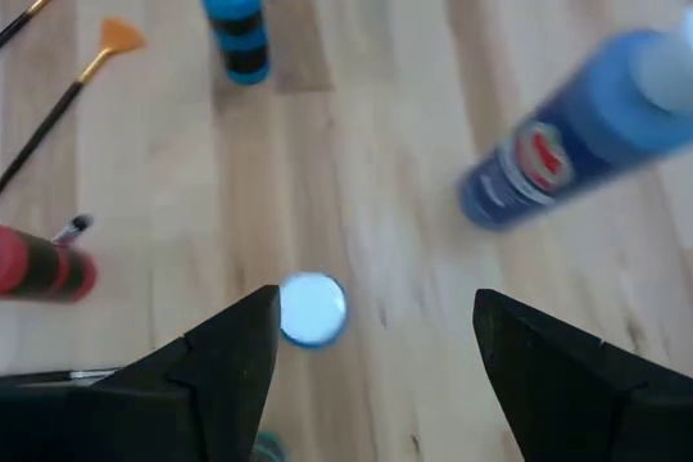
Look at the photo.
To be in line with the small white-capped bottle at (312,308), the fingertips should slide 21 millimeters to the left.
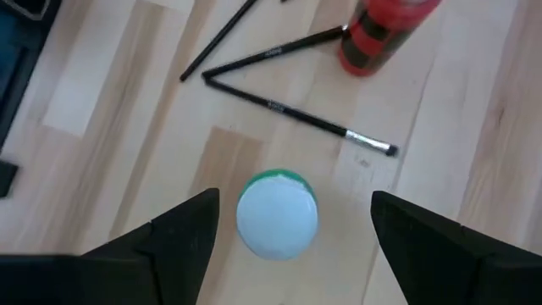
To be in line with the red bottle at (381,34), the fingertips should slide 46 millimeters to the right.
